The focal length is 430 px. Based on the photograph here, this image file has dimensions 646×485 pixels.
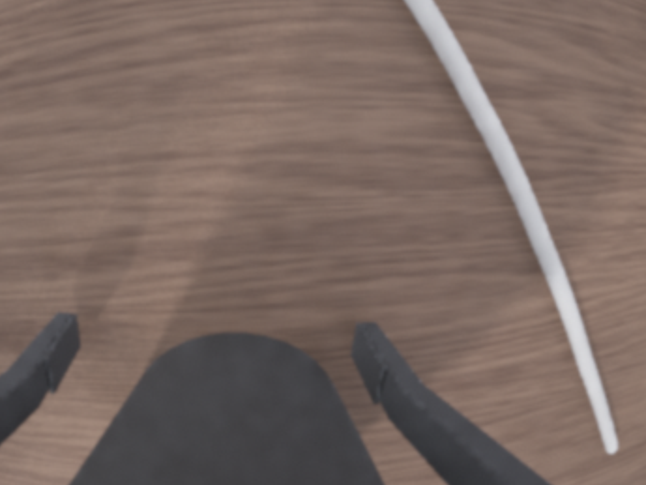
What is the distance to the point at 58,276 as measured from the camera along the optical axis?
100 mm

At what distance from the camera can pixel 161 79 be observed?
91mm

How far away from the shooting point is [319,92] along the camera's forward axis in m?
0.098

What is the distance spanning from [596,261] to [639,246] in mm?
24

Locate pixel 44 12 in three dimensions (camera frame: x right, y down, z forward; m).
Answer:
(-0.065, -0.058, 0.080)

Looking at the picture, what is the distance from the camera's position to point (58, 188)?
3.68 inches

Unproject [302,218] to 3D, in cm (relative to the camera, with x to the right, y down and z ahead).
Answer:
(-0.5, -0.6, 10.6)

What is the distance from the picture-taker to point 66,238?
97mm

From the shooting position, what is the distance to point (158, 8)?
0.086 meters

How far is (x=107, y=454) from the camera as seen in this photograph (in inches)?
2.53

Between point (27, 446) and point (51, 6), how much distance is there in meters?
0.143

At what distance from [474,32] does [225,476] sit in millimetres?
112

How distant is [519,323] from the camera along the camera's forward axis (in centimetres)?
12.7

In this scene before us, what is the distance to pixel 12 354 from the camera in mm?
104

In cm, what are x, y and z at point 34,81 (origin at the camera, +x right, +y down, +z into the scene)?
(-6.9, -4.1, 8.4)
